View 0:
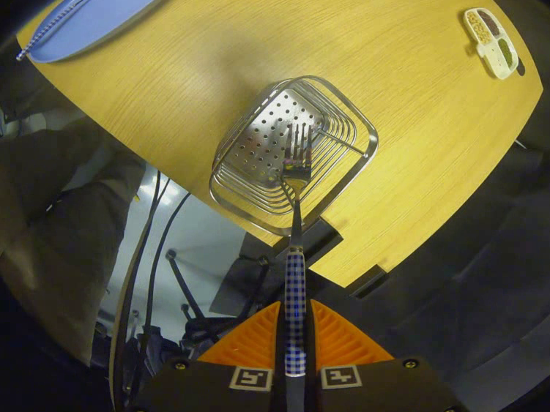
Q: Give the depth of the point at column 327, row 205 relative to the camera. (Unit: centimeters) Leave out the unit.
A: 26.3
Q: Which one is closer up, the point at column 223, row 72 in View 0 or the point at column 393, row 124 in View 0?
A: point at column 223, row 72 in View 0
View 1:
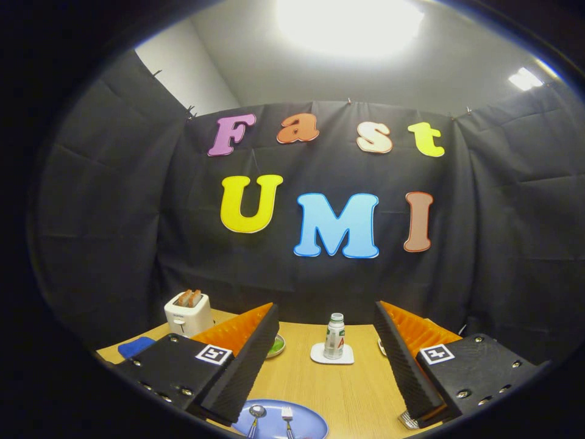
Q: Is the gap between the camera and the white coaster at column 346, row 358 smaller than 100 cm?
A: yes
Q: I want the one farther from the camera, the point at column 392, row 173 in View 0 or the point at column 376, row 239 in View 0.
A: point at column 376, row 239 in View 0
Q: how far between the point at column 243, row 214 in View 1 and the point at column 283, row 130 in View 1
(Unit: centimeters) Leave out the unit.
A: 47.6
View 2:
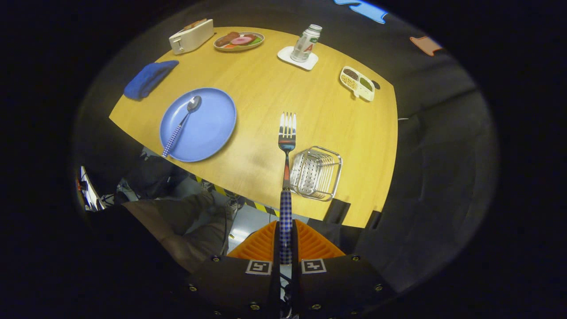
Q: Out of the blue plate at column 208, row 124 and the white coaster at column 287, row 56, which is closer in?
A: blue plate
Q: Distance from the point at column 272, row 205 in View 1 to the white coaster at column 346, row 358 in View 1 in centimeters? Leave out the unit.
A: 70.3
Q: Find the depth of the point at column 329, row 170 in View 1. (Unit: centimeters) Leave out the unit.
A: 77.3
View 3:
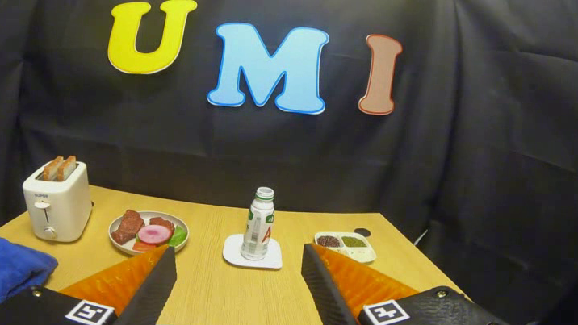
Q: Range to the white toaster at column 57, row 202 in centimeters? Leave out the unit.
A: 34.6
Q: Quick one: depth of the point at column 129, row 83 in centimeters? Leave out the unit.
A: 63.3
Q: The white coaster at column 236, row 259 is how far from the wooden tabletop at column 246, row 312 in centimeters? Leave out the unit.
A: 16.5
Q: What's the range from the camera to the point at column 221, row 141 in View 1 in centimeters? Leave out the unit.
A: 89.6
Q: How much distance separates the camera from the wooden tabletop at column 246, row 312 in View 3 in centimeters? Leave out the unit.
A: 38.1
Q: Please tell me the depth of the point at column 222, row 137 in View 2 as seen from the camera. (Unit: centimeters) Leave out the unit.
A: 29.3
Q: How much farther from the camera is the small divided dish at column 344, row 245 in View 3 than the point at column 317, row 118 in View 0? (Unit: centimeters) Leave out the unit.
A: 44.3
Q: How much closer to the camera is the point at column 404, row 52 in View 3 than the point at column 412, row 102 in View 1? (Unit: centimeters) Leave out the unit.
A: 55.1
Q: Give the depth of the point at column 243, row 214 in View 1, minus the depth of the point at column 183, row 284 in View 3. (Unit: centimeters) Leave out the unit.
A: 41.1
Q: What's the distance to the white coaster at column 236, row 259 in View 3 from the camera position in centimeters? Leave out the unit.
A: 52.7
